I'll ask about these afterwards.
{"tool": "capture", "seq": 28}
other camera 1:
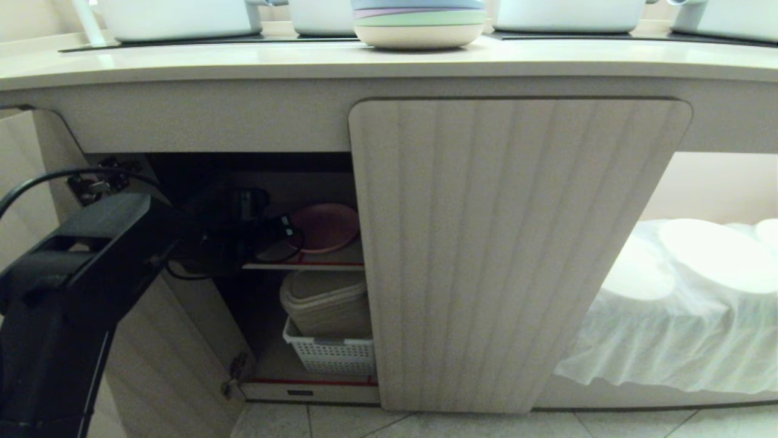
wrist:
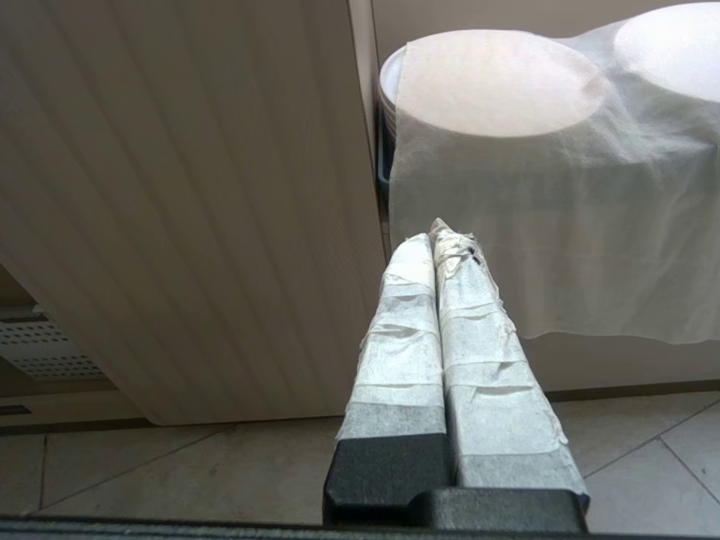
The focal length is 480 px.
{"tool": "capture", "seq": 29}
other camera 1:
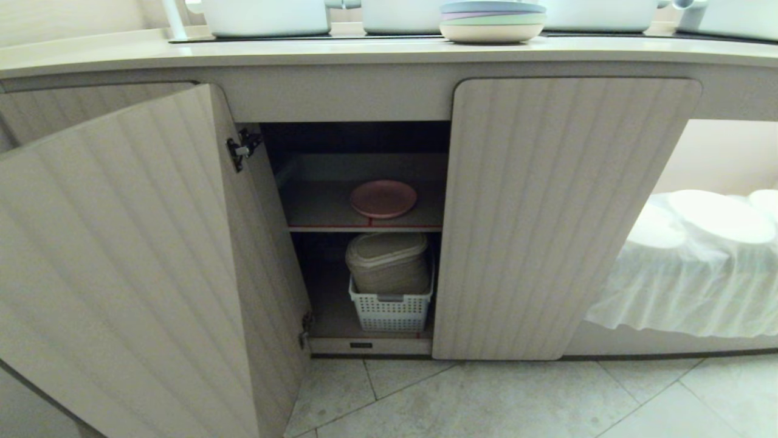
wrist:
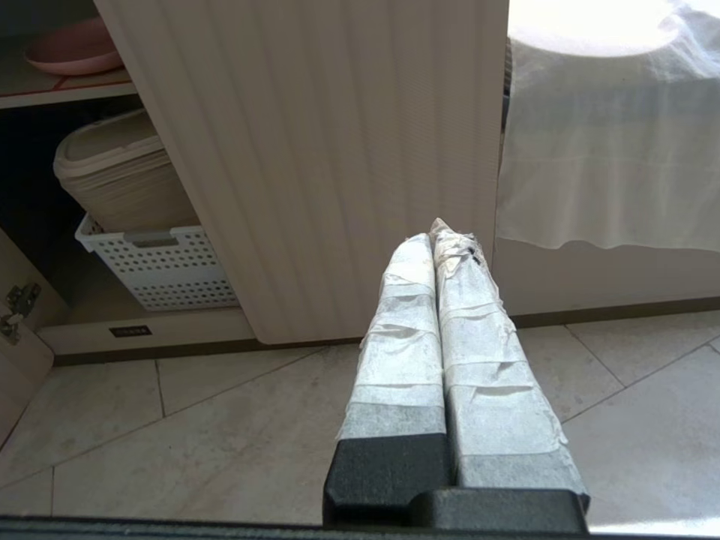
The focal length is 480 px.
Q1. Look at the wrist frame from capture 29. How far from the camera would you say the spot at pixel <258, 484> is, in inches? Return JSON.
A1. {"estimate_in": 29.6}

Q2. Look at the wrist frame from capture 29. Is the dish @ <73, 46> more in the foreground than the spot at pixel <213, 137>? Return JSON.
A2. {"estimate": false}

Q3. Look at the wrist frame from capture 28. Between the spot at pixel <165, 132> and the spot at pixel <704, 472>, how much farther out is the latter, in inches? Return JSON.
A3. {"estimate_in": 8.9}

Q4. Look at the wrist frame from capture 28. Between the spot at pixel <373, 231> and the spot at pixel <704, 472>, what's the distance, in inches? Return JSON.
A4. {"estimate_in": 23.7}

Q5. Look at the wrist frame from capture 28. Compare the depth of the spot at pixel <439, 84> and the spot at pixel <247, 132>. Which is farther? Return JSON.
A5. {"estimate": "spot at pixel <439, 84>"}

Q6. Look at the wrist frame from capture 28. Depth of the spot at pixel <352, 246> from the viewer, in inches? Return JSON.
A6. {"estimate_in": 19.8}

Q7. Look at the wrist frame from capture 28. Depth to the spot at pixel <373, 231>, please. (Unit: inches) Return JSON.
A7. {"estimate_in": 19.1}

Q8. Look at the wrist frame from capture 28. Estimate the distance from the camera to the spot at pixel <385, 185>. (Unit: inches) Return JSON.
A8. {"estimate_in": 18.5}

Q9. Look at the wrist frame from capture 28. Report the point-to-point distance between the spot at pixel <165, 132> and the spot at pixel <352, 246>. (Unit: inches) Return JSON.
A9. {"estimate_in": 7.9}

